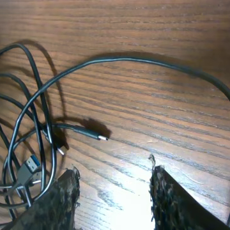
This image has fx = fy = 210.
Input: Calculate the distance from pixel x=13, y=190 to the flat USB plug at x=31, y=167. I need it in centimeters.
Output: 4.0
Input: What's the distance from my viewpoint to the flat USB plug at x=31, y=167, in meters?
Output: 0.215
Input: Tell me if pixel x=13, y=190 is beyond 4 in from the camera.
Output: Yes
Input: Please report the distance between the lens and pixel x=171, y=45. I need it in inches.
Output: 6.4
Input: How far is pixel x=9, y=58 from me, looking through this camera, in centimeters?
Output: 23.6
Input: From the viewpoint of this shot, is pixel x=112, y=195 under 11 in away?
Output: Yes
